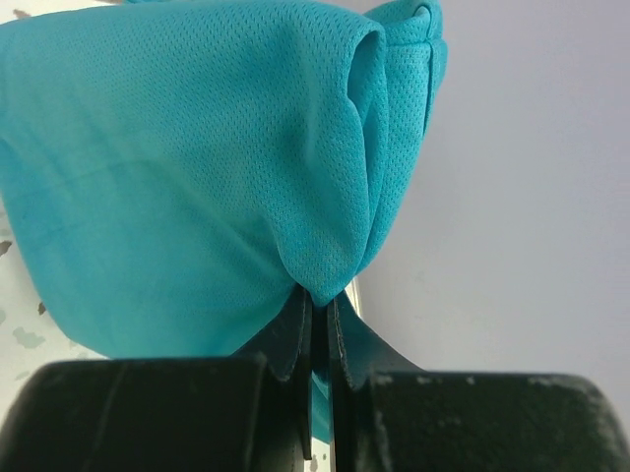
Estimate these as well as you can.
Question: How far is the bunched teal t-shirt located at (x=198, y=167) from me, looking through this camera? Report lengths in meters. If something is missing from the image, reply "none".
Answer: 0.125

